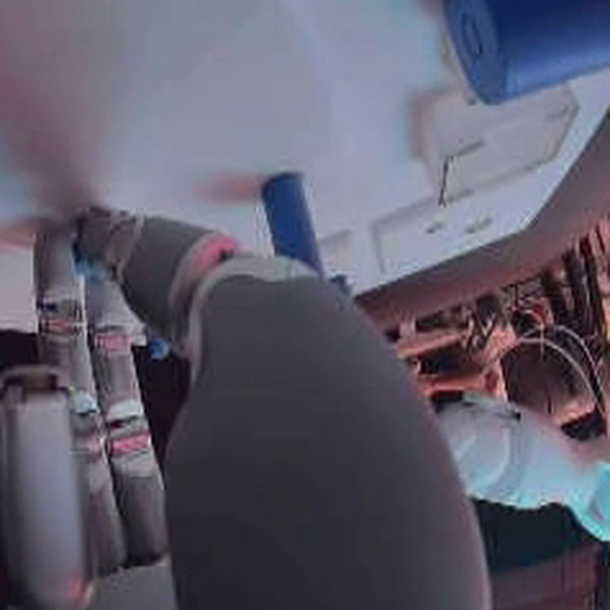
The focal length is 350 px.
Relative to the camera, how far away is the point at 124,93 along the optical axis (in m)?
0.076

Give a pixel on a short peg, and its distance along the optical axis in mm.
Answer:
(296, 219), 123 mm

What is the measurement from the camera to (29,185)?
8.3 cm

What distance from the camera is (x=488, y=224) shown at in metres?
0.280

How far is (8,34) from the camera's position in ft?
0.152

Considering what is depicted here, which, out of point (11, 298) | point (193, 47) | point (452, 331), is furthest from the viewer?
point (452, 331)

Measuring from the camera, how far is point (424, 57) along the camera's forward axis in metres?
0.109

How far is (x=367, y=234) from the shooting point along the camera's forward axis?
0.231m

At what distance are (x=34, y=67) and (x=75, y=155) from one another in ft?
0.099

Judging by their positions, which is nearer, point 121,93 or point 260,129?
point 121,93

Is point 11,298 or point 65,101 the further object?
point 11,298

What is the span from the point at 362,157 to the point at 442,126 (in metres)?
0.035

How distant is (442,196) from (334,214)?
5.7 centimetres

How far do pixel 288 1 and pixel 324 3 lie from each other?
0.033ft

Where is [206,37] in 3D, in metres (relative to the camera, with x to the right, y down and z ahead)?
(-0.020, -0.053, 0.075)

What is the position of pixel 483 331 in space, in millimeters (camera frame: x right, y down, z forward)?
(864, 80, 1623)

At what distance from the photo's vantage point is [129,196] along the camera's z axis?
112mm

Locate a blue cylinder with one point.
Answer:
(547,16)

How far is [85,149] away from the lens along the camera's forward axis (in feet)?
0.277
